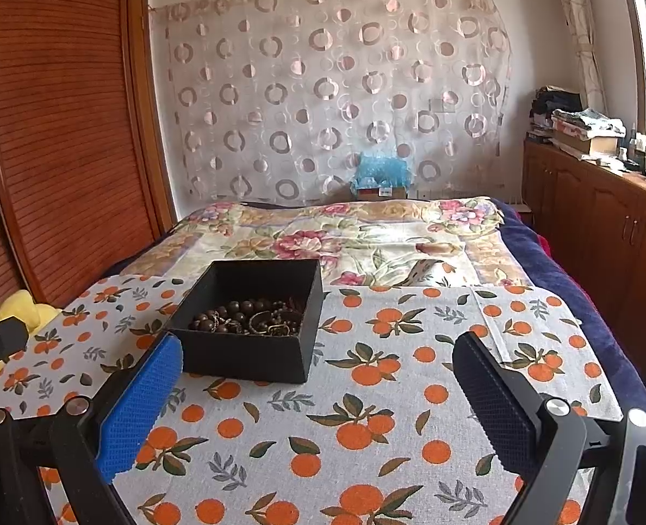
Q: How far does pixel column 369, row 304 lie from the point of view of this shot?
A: roughly 14.8 inches
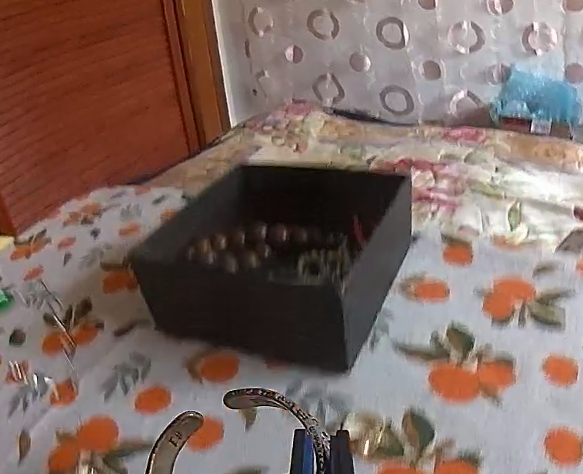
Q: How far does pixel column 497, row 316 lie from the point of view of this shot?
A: roughly 9.9 inches
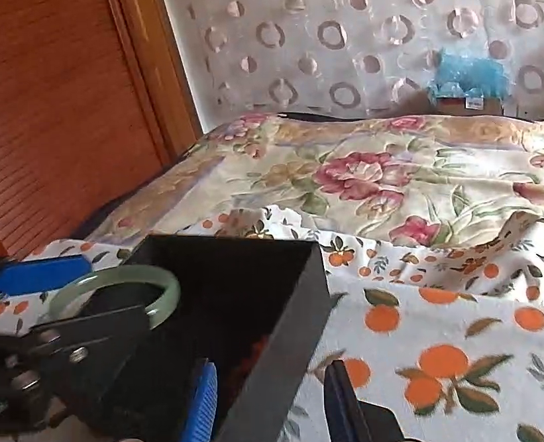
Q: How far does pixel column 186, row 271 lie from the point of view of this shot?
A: roughly 10.7 inches
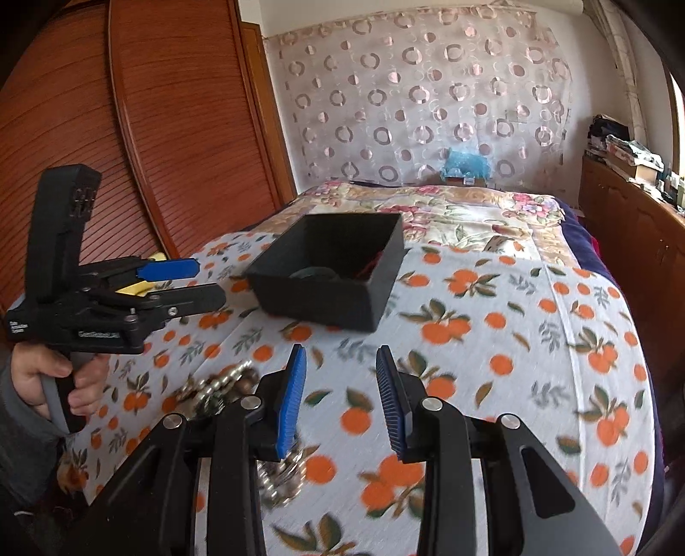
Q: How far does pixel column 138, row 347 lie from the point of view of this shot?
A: roughly 4.1 inches
